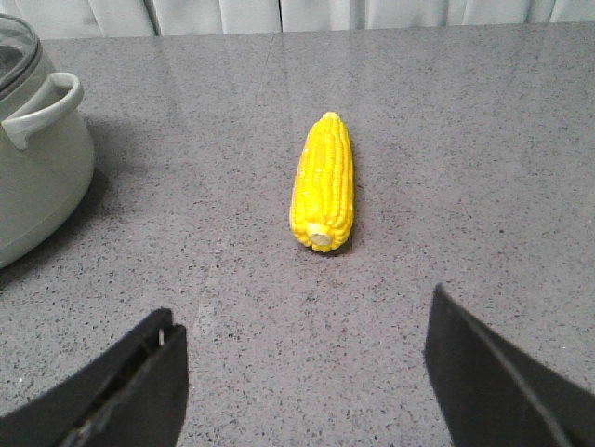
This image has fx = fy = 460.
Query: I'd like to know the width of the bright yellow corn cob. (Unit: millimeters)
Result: 49 mm.
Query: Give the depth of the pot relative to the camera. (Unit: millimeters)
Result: 358 mm.
